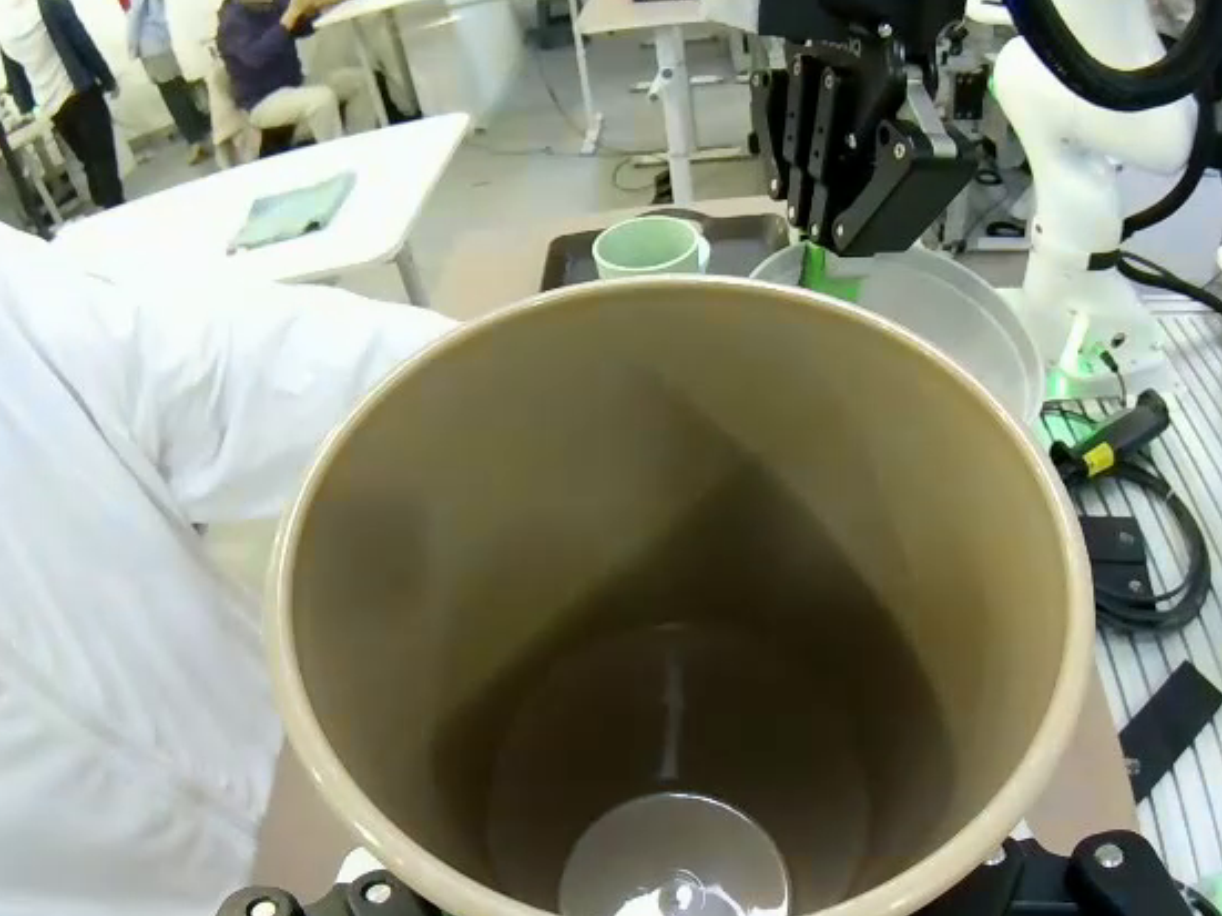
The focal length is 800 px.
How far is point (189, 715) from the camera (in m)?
0.460
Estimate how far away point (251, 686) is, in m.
0.529
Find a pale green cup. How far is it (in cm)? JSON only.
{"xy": [642, 245], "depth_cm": 63.6}
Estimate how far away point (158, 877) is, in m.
0.398
